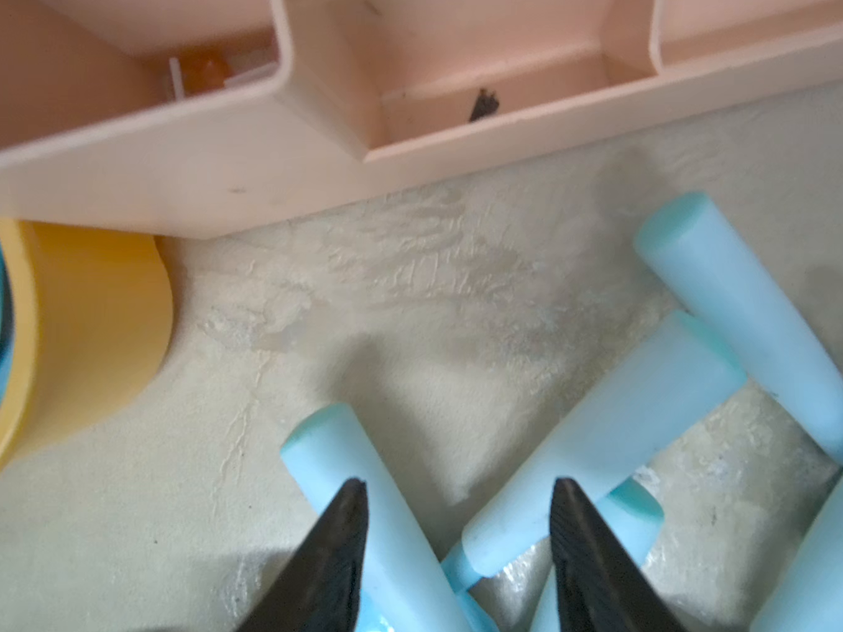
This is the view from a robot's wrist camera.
tool tip to the pale blue shovel near x=385, y=550, distance please
Give it in inches. Roughly is fine.
2 inches
